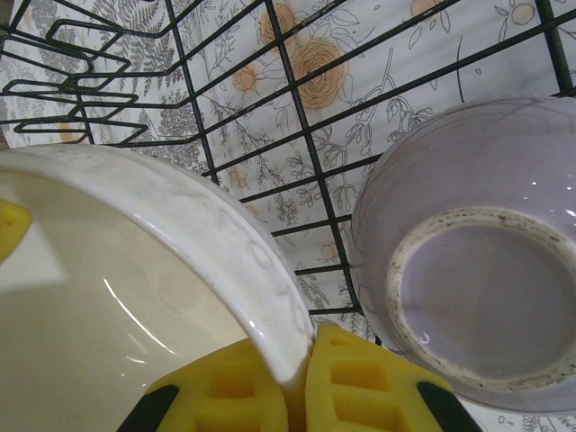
Operator: Which one is less deep in the scene, the spot at (243, 222) or the spot at (394, 245)?
Robot: The spot at (243, 222)
Operator: Which one is less deep in the scene, the spot at (425, 378) or the spot at (74, 229)?
Robot: The spot at (425, 378)
Operator: Which one is less deep in the scene, the spot at (215, 375) or the spot at (454, 386)?
Robot: The spot at (215, 375)
